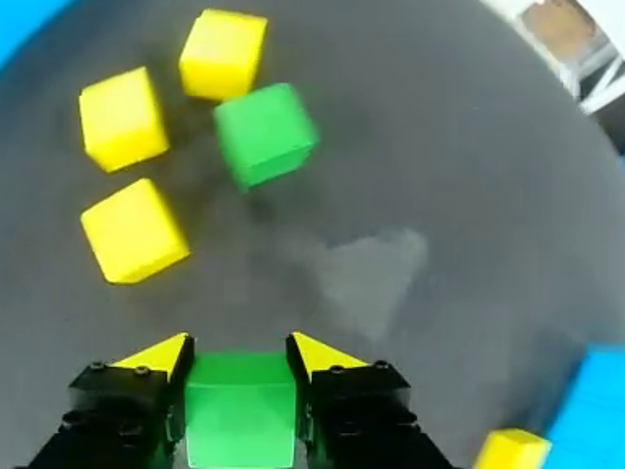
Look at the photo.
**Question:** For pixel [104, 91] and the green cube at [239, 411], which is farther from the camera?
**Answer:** pixel [104, 91]

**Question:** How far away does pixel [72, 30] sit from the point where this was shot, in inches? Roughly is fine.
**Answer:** about 5 in

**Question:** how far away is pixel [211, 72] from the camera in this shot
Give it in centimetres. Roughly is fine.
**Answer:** about 13 cm

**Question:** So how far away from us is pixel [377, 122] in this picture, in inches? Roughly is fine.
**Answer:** about 6 in

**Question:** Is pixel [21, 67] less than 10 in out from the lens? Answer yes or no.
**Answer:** yes

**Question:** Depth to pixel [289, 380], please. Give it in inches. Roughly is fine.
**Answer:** about 4 in

